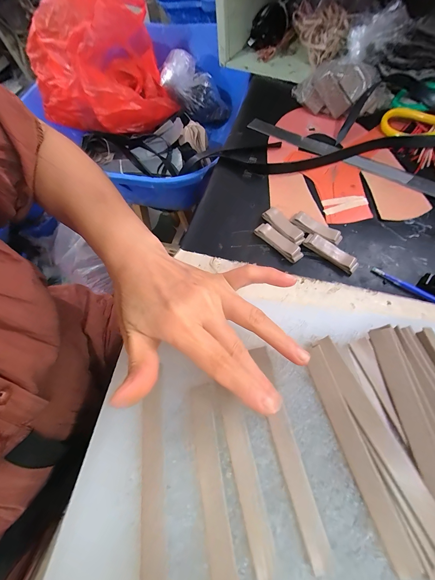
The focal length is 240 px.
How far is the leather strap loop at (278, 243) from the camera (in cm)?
29.7
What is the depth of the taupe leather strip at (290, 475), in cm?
17.2
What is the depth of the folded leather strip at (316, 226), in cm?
30.0
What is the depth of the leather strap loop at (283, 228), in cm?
30.6
